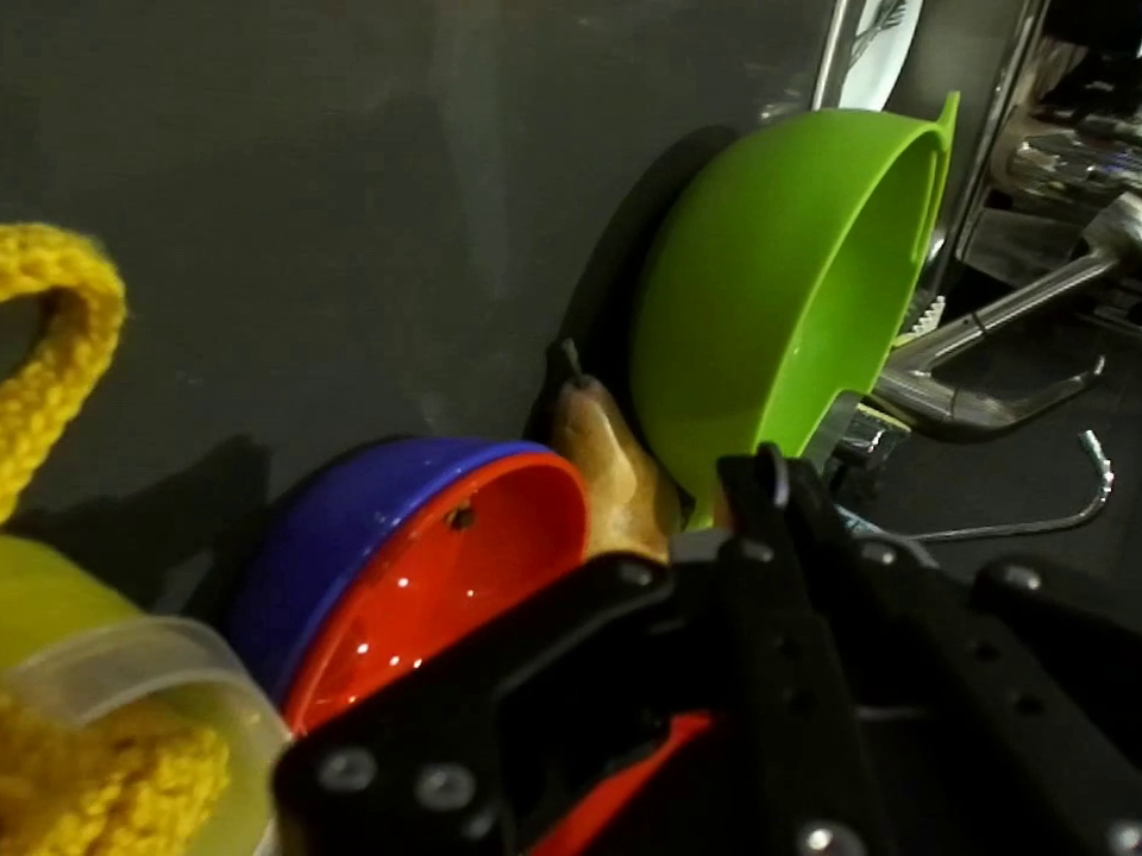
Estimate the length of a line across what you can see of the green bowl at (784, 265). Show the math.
Physical size ≈ 16.4 cm
Edge pixels: (697, 504), (840, 110)
Size in the image = √((840 − 697)² + (504 − 110)²) = 419 px
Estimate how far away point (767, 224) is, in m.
0.299
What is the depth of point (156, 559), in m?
0.224
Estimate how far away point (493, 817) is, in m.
0.087
